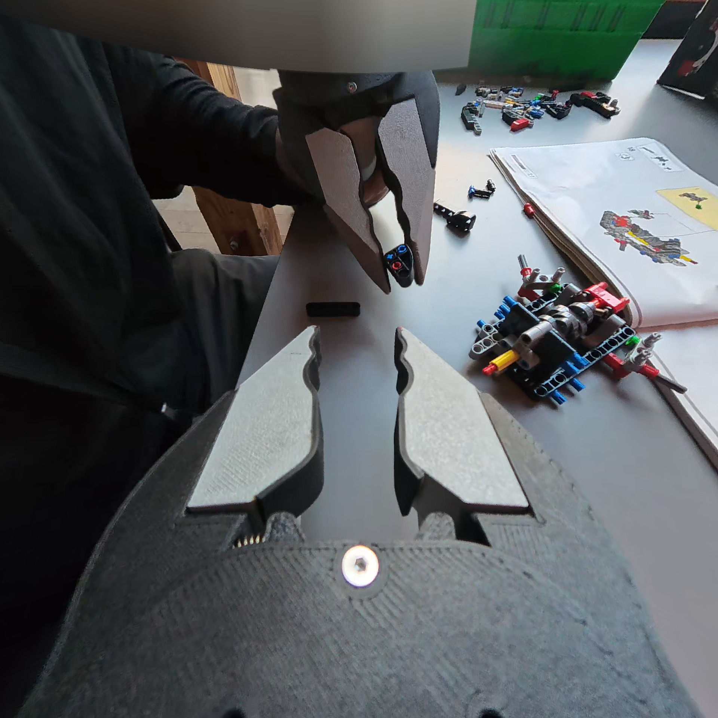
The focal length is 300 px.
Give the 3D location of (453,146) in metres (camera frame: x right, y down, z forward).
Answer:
(0.112, -0.250, 0.355)

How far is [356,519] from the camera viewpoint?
15.1cm

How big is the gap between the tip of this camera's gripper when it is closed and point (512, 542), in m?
0.112

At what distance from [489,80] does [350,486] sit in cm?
60.9

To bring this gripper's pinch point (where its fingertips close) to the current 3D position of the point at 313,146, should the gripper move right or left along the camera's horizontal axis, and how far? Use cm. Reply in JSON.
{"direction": "left", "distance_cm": 2.6}

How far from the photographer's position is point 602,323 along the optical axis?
19.1 cm

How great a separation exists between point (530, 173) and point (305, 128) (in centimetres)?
26.0

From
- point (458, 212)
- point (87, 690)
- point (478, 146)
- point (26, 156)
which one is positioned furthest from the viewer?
point (478, 146)

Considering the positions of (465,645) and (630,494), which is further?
(630,494)

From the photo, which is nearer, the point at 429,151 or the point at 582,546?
the point at 582,546

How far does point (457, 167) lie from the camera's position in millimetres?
331

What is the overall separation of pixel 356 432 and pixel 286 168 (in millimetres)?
240

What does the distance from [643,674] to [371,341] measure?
179 mm

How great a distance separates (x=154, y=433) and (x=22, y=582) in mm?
104

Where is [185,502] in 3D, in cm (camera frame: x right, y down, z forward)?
(-3.6, 3.0, 6.3)

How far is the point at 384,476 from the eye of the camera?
0.532ft

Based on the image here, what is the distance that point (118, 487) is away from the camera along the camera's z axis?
8.94 inches

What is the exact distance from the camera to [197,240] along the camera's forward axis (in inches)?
53.61

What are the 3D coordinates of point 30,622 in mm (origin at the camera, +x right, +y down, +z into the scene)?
(-216, 173, 198)

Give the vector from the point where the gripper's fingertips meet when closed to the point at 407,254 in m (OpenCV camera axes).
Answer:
(0.028, -0.046, 0.019)

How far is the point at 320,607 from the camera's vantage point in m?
0.045

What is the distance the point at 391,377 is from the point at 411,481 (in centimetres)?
12.5

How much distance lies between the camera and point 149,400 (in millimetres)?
229

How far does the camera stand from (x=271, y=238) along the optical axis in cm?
120.4

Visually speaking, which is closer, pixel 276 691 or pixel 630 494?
pixel 276 691

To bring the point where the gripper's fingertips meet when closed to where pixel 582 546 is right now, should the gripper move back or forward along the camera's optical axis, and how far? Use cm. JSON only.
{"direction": "back", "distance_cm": 9.6}

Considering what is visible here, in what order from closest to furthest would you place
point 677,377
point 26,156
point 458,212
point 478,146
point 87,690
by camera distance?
1. point 87,690
2. point 26,156
3. point 677,377
4. point 458,212
5. point 478,146
